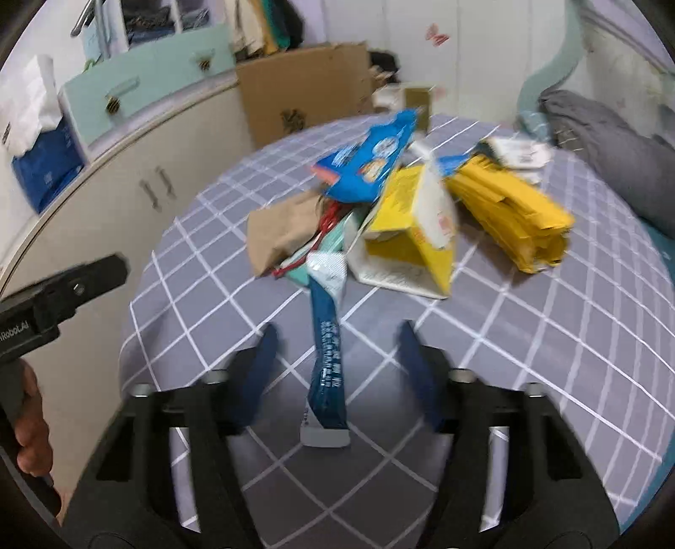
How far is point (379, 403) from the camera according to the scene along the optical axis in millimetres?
108

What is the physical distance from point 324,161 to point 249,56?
115.1cm

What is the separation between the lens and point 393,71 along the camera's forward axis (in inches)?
42.14

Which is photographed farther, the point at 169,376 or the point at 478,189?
the point at 478,189

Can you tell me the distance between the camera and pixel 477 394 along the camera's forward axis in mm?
65

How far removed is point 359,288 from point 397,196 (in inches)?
2.30

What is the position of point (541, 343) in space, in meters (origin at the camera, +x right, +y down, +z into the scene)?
(0.116, 0.048, 0.110)

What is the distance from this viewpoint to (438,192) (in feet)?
0.521

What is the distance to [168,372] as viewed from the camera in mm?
125

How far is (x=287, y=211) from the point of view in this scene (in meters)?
0.204

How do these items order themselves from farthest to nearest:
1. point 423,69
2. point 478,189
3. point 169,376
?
1. point 423,69
2. point 478,189
3. point 169,376

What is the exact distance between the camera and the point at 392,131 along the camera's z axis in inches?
7.47

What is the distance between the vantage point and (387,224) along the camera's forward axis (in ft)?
0.411

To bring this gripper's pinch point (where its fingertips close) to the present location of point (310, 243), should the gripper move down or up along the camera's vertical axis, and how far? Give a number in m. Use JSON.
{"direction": "up", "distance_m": 0.048}

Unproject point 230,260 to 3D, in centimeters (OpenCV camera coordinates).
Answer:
(-8.2, 0.0, 18.4)

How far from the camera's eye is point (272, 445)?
98mm

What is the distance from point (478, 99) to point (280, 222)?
4.945 ft

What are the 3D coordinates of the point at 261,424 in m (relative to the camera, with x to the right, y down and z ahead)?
(-0.038, 0.081, 0.105)

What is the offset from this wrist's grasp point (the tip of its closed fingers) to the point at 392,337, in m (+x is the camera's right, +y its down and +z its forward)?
(0.027, 0.004, 0.002)

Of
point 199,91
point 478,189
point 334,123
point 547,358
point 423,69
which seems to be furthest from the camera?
point 423,69

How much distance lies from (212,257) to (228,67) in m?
1.109

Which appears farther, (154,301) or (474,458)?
(154,301)

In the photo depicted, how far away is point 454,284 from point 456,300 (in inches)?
0.46

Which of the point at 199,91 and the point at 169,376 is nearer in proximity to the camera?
the point at 169,376

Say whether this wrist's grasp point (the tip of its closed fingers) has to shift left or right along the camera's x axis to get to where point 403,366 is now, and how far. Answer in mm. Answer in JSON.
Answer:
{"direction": "right", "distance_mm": 31}

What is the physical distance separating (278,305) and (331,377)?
0.062 metres

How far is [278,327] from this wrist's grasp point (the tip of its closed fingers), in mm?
38
